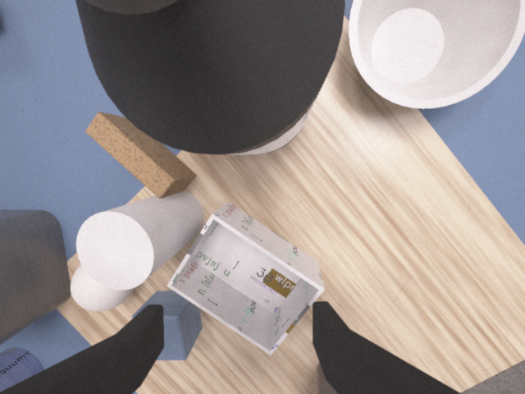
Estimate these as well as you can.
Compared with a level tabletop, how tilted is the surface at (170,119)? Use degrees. 53
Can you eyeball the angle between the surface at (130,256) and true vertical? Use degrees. 90
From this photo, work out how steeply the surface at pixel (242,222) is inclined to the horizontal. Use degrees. 90
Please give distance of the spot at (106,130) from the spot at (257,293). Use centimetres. 14.7
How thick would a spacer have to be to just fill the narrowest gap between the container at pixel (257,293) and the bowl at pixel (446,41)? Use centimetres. 10.2
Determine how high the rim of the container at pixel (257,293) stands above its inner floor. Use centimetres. 3.5
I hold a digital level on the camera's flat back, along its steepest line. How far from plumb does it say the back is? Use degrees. 78
